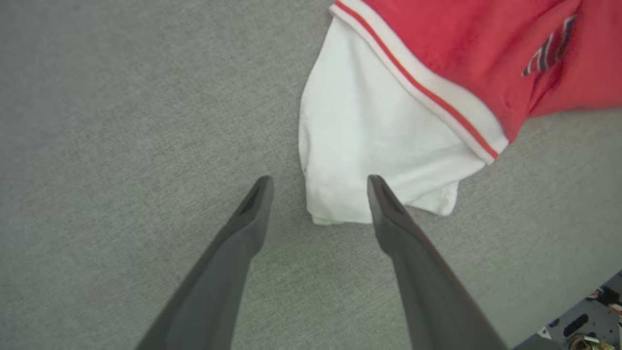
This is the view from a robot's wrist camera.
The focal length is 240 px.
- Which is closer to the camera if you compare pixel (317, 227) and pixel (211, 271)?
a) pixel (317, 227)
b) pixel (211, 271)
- b) pixel (211, 271)
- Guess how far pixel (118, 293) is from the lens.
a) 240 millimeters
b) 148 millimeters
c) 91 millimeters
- b) 148 millimeters
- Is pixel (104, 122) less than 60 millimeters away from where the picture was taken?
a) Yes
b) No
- b) No
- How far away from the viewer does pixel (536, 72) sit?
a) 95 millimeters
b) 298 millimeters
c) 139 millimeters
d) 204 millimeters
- c) 139 millimeters
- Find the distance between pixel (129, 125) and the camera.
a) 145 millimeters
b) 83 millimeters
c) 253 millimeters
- a) 145 millimeters
